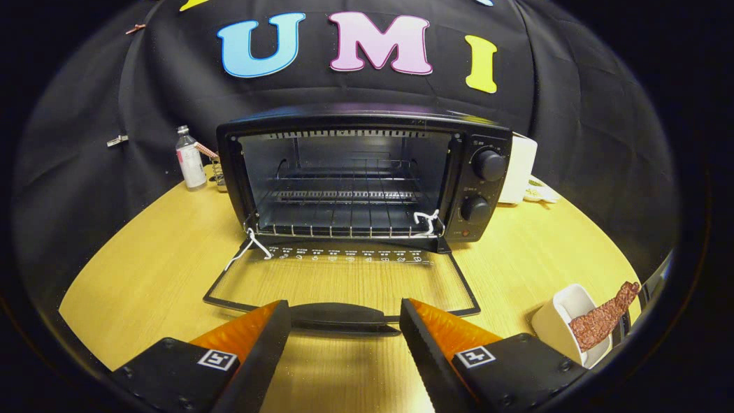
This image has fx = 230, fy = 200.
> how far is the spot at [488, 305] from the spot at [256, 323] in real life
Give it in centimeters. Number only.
23.3
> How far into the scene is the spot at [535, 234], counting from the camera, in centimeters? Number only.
32.5
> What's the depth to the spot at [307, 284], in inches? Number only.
9.3
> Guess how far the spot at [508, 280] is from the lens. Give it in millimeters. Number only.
239
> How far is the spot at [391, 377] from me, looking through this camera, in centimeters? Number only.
14.0
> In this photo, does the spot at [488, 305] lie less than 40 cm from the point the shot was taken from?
Yes
